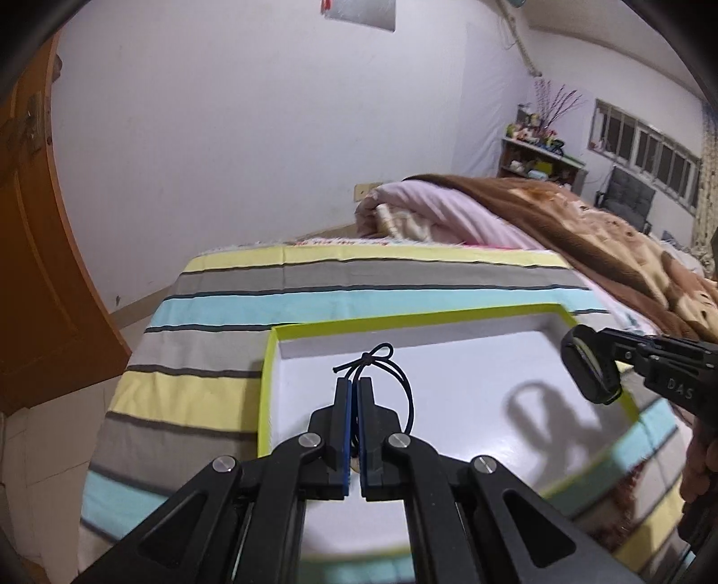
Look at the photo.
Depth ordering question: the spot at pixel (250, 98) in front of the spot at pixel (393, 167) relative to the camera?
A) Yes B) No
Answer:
A
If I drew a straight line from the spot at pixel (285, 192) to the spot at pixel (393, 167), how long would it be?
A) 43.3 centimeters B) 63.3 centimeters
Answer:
B
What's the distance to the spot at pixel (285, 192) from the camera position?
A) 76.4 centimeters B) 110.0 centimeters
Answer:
B
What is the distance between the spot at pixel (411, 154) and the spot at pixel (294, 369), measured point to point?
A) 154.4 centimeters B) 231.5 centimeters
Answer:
A
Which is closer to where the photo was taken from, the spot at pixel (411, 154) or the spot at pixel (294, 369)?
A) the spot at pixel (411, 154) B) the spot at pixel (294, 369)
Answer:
B
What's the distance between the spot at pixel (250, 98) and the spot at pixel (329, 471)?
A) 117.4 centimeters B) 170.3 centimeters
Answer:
A
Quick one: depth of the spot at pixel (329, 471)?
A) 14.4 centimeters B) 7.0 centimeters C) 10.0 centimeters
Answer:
B
